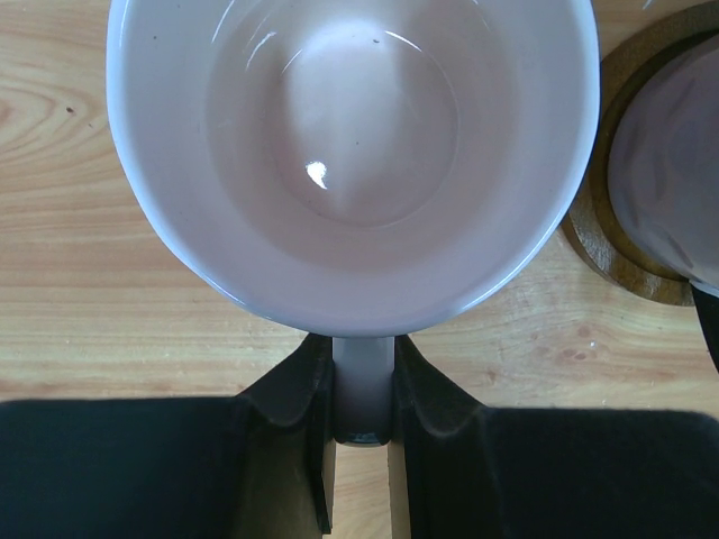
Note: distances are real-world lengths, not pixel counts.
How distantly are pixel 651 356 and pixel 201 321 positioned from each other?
19.7 centimetres

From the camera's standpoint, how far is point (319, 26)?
0.413 ft

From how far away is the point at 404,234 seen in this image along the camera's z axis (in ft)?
0.401

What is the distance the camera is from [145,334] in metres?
0.195

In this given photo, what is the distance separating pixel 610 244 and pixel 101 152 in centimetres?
20.6

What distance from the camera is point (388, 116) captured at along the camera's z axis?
0.434 ft

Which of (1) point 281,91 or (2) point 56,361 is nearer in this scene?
(1) point 281,91

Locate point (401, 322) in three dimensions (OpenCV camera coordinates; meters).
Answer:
(0.007, 0.010, 0.089)

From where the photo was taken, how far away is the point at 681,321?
18.5 centimetres

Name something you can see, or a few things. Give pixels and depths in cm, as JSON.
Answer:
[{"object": "dark brown coaster", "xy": [607, 236], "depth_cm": 16.7}, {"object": "pale pink cup", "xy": [348, 146], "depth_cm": 13.4}, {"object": "purple cup", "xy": [674, 168], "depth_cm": 12.0}]

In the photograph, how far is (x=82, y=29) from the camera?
0.544ft

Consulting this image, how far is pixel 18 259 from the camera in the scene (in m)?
0.189

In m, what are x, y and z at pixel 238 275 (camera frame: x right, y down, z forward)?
(-0.026, 0.000, 0.091)

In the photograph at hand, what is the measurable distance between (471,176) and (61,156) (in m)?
0.166

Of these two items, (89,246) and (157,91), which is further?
(89,246)

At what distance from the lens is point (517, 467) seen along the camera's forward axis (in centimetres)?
3.2

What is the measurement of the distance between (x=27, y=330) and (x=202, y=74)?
16.8cm
